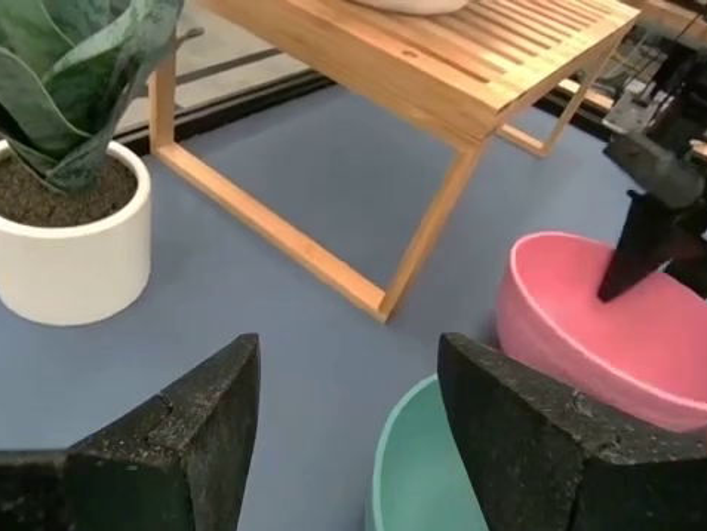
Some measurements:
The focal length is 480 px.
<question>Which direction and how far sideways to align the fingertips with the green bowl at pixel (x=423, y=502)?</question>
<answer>right by 2.0 inches</answer>
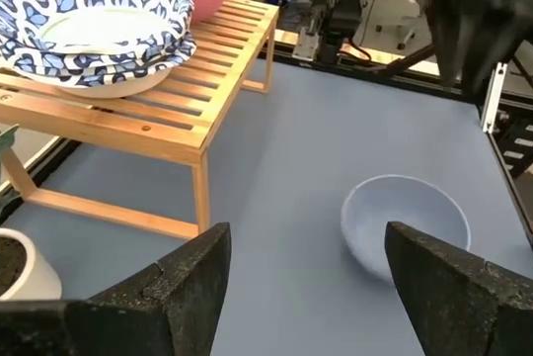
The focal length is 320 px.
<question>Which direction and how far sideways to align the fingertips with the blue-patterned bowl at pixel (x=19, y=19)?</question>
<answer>left by 10.3 inches</answer>
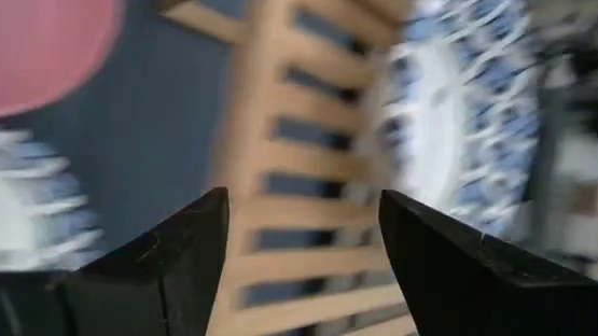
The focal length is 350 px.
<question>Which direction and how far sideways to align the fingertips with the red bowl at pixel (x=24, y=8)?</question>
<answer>left by 6.4 inches</answer>
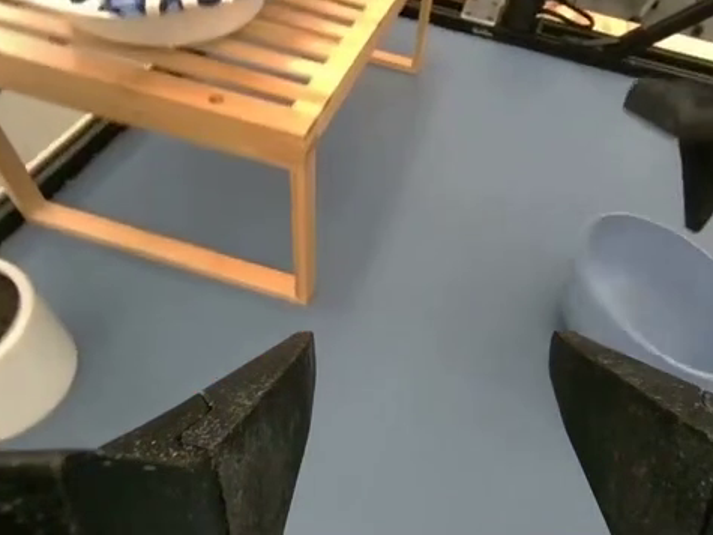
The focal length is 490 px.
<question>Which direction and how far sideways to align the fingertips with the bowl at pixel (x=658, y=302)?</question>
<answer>right by 8.7 inches</answer>
